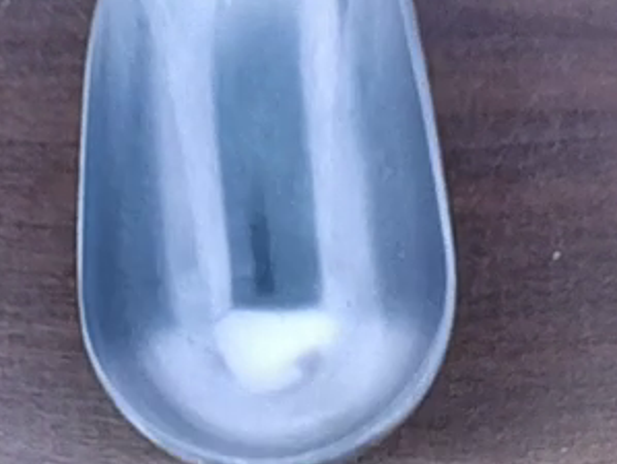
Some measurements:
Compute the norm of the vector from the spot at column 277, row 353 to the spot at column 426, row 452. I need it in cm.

5.4 centimetres.

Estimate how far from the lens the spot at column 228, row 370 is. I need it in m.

0.105 metres.

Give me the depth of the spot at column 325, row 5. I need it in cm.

11.0 centimetres.

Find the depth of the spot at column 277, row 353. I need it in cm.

10.7 centimetres.

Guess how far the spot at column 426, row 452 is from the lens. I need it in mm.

142 millimetres.

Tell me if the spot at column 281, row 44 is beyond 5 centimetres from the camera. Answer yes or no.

Yes.

